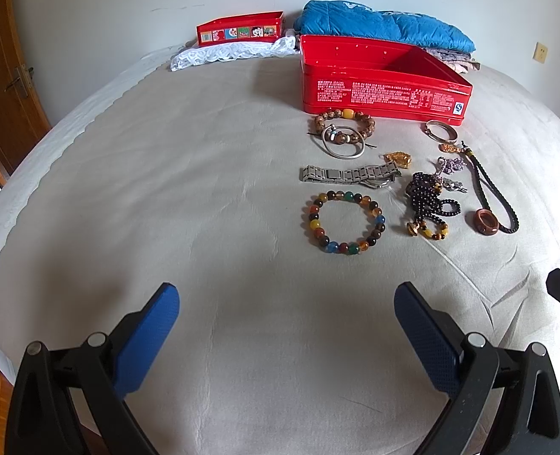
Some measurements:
### farther from camera: the spot at x=460, y=282 or the spot at x=482, y=150? Tell me briefly.
The spot at x=482, y=150 lies farther out.

### hey which is further back, the spot at x=162, y=385 or the spot at x=280, y=1
Tell me briefly.
It's the spot at x=280, y=1.

### What's the 3D distance the spot at x=482, y=150 to the spot at x=280, y=1? Tell me briefly.
Around 0.785 meters, point to point.

